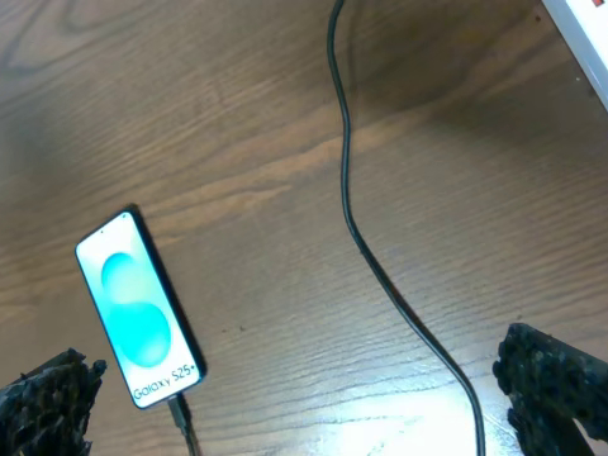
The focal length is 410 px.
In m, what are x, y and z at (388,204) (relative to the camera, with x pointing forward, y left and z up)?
(0.294, -0.059, 0.017)

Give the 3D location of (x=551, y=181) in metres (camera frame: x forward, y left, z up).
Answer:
(0.266, -0.155, 0.029)

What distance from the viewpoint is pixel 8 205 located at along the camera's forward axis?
39.7 cm

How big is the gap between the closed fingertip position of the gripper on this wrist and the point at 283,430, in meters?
0.24

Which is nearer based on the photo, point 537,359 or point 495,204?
point 537,359

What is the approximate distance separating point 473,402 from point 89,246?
0.33m

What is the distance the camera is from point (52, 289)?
376mm

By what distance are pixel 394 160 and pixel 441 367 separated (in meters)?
0.14

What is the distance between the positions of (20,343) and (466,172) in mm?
427

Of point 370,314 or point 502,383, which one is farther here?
point 370,314

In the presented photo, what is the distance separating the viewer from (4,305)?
1.288 ft

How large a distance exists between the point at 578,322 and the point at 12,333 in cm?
47.6

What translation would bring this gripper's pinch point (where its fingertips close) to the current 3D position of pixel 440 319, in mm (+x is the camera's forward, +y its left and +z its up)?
(186, -97, -27)

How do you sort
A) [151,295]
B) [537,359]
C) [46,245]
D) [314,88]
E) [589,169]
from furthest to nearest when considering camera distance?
[46,245] → [151,295] → [314,88] → [589,169] → [537,359]

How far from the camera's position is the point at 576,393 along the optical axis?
7.5 cm

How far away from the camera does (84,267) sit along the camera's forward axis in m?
0.36

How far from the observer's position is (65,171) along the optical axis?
0.38 metres

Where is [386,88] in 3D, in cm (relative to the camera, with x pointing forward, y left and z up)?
(29.8, -5.9, 10.0)

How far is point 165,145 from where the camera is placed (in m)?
0.35

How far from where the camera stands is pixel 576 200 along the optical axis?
262 mm

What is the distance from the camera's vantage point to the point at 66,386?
8.6cm

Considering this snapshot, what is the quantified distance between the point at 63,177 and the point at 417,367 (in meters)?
0.35

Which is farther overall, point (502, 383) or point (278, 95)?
point (278, 95)

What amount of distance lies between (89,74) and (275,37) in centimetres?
18.8

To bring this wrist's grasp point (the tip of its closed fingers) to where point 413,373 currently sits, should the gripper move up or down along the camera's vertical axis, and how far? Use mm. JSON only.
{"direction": "down", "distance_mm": 64}

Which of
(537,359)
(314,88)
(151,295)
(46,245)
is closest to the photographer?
(537,359)

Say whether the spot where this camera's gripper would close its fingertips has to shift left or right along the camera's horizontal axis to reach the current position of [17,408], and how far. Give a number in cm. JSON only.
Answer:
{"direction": "left", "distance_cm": 4.5}
